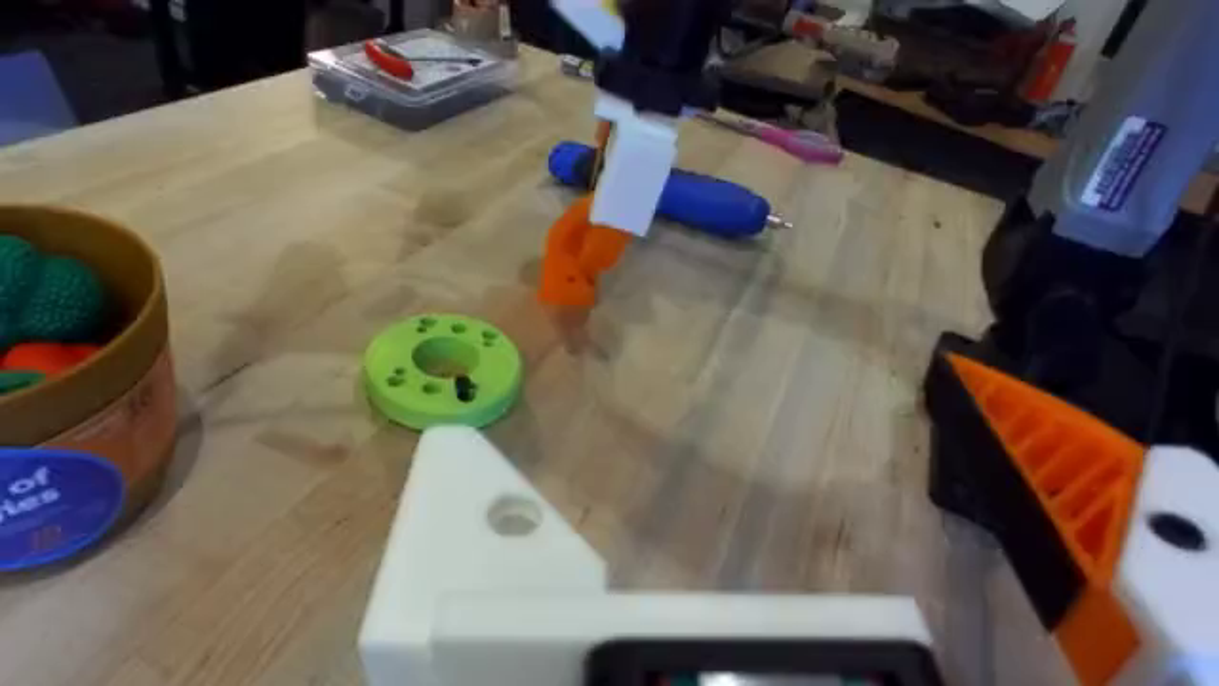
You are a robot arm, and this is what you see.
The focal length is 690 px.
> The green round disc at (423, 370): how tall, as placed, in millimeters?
25 millimeters
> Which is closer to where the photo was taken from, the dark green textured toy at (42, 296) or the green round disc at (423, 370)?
the dark green textured toy
